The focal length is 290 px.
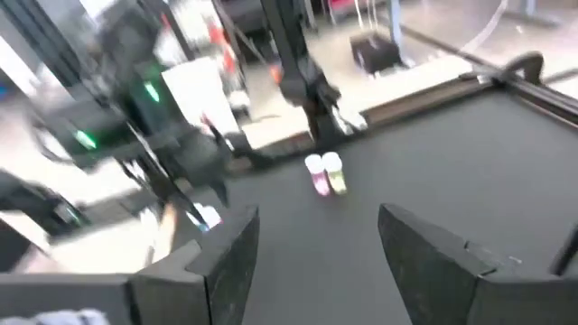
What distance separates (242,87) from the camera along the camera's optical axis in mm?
2912

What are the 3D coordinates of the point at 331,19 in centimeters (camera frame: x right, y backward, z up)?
(60.5, -425.0, 211.0)

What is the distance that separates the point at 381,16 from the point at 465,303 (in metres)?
4.180

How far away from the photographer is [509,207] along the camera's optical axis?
38.4 centimetres

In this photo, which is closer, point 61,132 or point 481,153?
point 61,132

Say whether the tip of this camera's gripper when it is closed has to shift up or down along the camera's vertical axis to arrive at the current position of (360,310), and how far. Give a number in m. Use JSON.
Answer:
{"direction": "down", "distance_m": 0.152}

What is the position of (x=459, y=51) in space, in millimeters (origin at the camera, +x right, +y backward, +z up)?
(1477, -2536, 980)

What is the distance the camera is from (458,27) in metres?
2.921

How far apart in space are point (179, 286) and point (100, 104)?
0.318 metres

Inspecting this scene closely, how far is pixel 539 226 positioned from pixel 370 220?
0.202 meters

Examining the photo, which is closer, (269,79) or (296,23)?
(296,23)

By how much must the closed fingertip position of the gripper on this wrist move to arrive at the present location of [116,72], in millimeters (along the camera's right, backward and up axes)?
(-187, -184, 111)

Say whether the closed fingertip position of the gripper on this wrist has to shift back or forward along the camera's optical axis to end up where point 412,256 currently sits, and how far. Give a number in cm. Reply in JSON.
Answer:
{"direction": "back", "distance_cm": 2.7}

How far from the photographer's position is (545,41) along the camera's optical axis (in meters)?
2.265

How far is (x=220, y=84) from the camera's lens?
2312 millimetres

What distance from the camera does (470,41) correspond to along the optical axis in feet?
8.543

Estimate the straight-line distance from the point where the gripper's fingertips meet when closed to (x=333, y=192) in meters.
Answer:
0.393

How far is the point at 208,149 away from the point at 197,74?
2032 mm

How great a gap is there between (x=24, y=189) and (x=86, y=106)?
0.411 m

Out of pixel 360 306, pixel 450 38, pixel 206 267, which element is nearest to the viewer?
pixel 206 267

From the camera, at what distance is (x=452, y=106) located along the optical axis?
0.582 meters

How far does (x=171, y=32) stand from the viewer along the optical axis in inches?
90.14

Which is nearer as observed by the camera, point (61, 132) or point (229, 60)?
point (61, 132)

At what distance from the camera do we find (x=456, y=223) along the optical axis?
0.389 meters

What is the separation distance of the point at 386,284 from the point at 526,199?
0.223m

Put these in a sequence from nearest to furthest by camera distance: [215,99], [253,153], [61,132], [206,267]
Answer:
[206,267], [61,132], [253,153], [215,99]

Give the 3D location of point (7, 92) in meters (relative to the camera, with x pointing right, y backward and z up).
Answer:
(-3.798, -3.894, 0.958)
